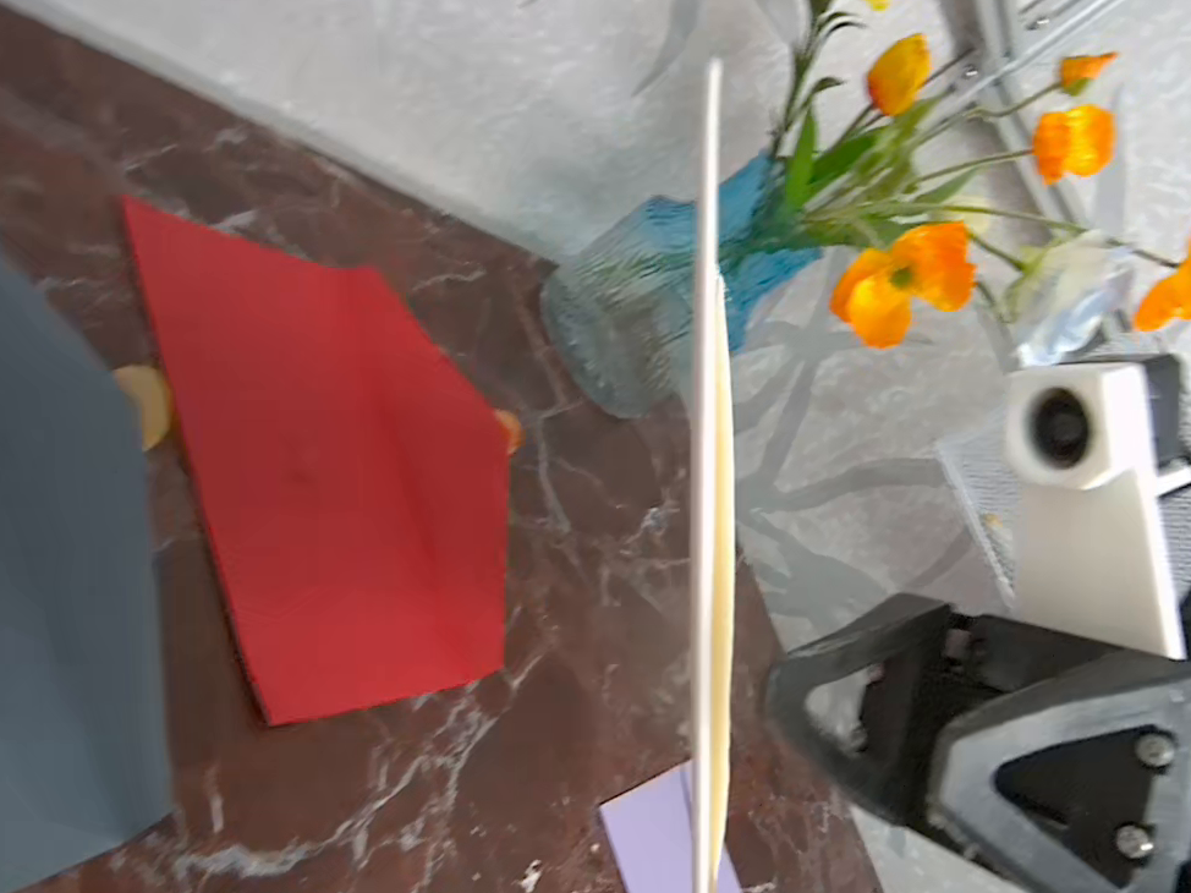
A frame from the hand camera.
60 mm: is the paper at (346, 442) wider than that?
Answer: Yes.
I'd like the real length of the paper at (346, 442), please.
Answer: 218 mm.
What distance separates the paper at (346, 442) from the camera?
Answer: 400 mm.
